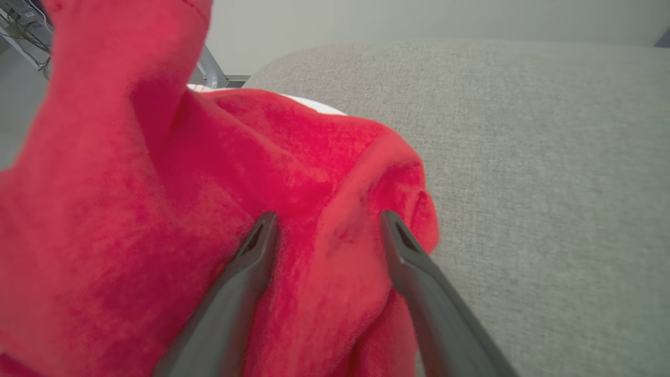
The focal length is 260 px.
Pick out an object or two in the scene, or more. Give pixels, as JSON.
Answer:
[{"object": "garment", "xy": [130, 209]}]

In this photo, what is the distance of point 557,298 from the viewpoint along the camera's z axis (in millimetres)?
105

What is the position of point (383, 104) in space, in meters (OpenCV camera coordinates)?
(0.034, -0.067, 0.179)

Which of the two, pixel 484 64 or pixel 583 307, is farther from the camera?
pixel 484 64

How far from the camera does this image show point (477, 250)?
0.121 m

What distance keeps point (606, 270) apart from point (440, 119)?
4.43 inches

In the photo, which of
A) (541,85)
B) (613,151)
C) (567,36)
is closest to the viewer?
(613,151)

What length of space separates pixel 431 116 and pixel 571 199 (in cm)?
8.8

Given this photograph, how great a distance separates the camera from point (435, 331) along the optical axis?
0.061 meters

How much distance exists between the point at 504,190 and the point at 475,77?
9.4cm

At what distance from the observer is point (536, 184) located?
0.130m

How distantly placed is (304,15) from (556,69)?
1.713ft

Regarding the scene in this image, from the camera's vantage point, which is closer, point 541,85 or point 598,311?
point 598,311

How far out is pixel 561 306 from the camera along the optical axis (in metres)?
0.103

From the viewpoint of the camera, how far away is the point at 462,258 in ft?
0.395

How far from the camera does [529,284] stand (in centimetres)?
11.0

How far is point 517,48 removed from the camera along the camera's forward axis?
7.29 inches

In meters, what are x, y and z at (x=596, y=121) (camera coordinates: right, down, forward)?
(0.151, -0.045, 0.141)
